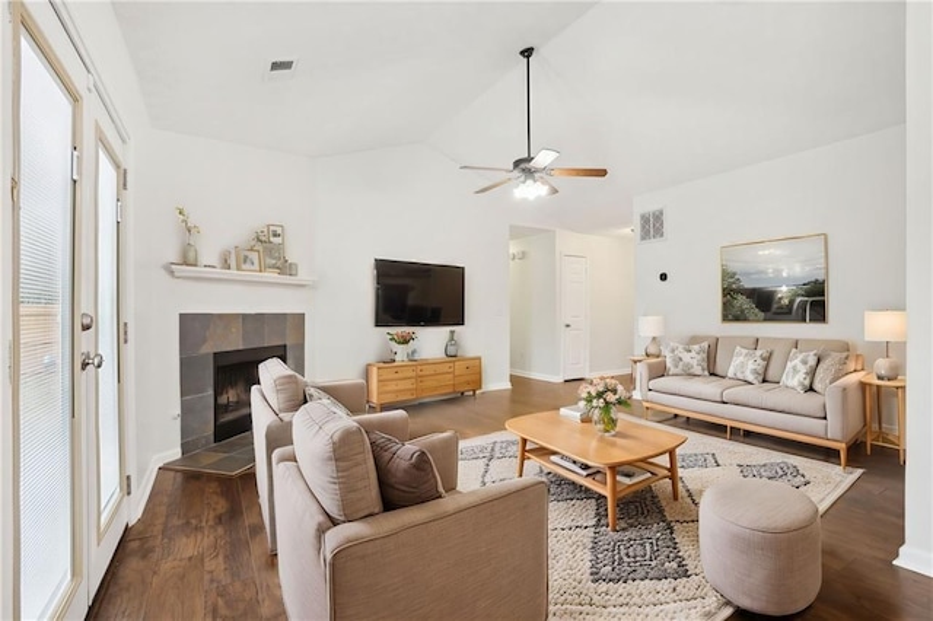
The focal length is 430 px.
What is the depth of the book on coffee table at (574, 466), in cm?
271.6
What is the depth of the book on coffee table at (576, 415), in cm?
312.2
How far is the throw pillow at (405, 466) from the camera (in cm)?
133.4
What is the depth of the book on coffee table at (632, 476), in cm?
259.8
